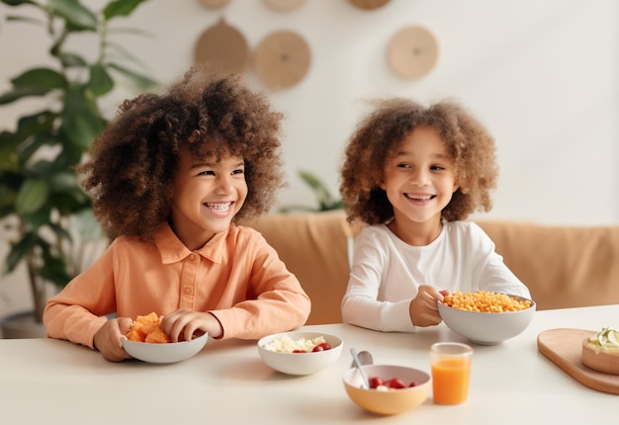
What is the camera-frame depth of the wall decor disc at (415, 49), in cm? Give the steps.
Opposite edges: (412, 25), (412, 79)
Real size across the view ≈ 29.6 cm
Size in pixels = 79 - 25 = 54 px
Focal length ≈ 650 px
Depth = focal length * real size / size in pixels = 650 * 29.6 / 54 = 356.3 cm
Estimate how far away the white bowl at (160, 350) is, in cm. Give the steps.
Opposite edges: (122, 346), (207, 340)
Real size across the view ≈ 15.3 cm
Size in pixels = sqrt((207 - 122)^2 + (346 - 340)^2) = 85 px
Depth = focal length * real size / size in pixels = 650 * 15.3 / 85 = 117.0 cm
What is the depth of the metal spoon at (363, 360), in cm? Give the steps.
Opposite edges: (350, 364), (373, 360)
Real size across the view ≈ 4.2 cm
Size in pixels = sqrt((373 - 350)^2 + (364 - 360)^2) = 23 px
Depth = focal length * real size / size in pixels = 650 * 4.2 / 23 = 118.7 cm
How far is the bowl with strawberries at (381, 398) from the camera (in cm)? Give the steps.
Opposite edges: (343, 386), (431, 386)
Real size across the view ≈ 13.0 cm
Size in pixels = 431 - 343 = 88 px
Depth = focal length * real size / size in pixels = 650 * 13.0 / 88 = 96.0 cm
